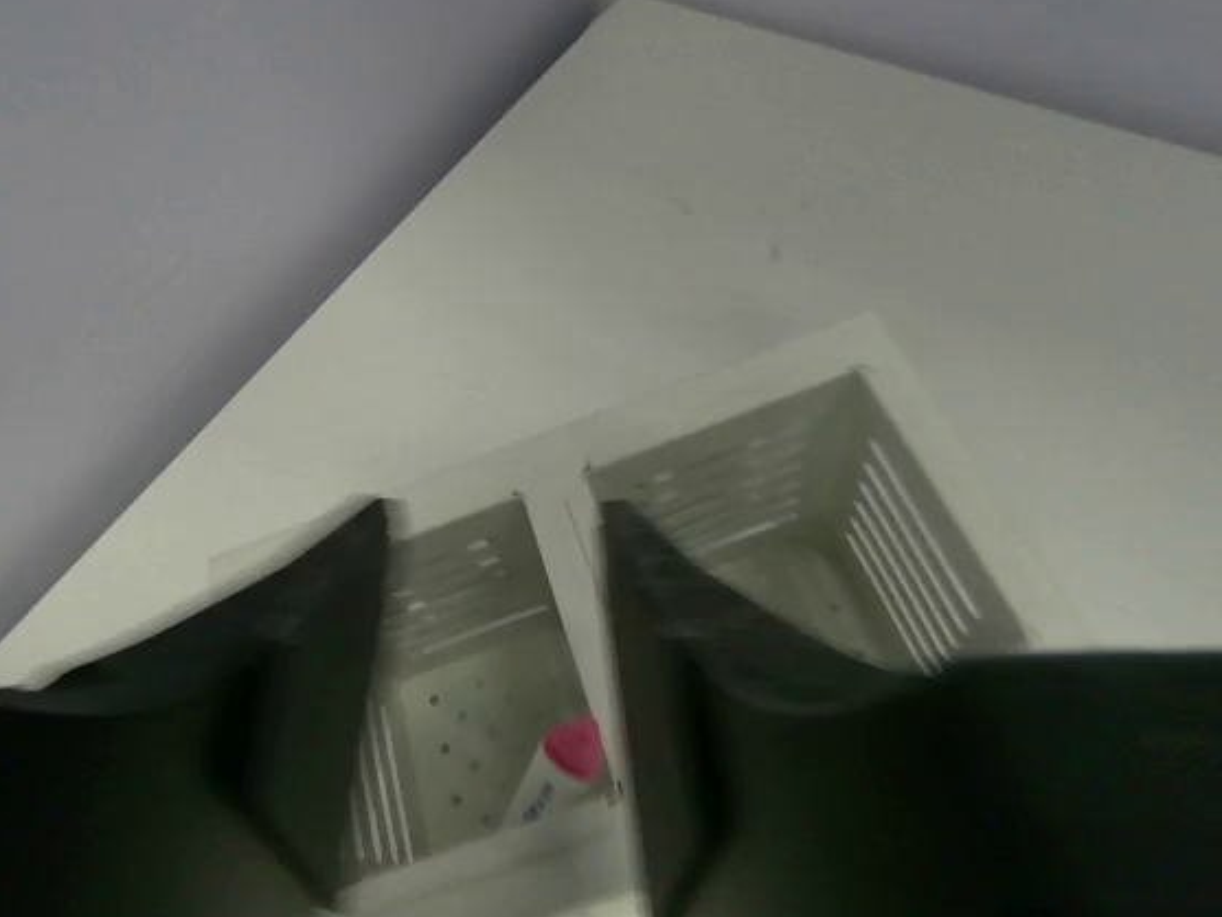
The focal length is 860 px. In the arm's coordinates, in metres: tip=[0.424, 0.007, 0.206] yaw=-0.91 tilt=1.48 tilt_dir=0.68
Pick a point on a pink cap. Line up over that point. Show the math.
Pink cap: pixel (560, 757)
Where the gripper would land: (613, 758)
Gap right in the image ≈ 0.000 m
Gap up in the image ≈ -0.026 m
Image right, in the arm's axes = (cos(yaw), sin(yaw)) = (cos(-0.91), sin(-0.91)) = (0.614, -0.790)
Image up, in the arm's axes = (-sin(yaw), cos(yaw)) = (0.790, 0.614)
Move = gap right * image right + gap up * image up = 0.000 * (0.614, -0.790) + (-0.026) * (0.790, 0.614) = (-0.021, -0.016) m
New position = tip + move = (0.424, 0.007) + (-0.021, -0.016) = (0.403, -0.009) m
Length of the move = sqrt((-0.021)^2 + (-0.016)^2) = 0.026 m
Lined up to begin with (within 0.02 m)? 0.026 >= 0.02, so no
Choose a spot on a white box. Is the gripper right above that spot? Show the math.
White box: pixel (894, 516)
Where the gripper would land: (613, 758)
Gap right in the image ≈ 0.086 m
Gap up in the image ≈ 0.033 m
Image right, in the arm's axes = (cos(yaw), sin(yaw)) = (cos(-0.91), sin(-0.91)) = (0.614, -0.790)
Image up, in the arm's axes = (-sin(yaw), cos(yaw)) = (0.790, 0.614)
Move = gap right * image right + gap up * image up = 0.086 * (0.614, -0.790) + 0.033 * (0.790, 0.614) = (0.079, -0.048) m
New position = tip + move = (0.424, 0.007) + (0.079, -0.048) = (0.503, -0.041) m
Length of the move = sqrt(0.079^2 + (-0.048)^2) = 0.092 m
Lined up (within 0.02 m)? 0.092 >= 0.02, so no
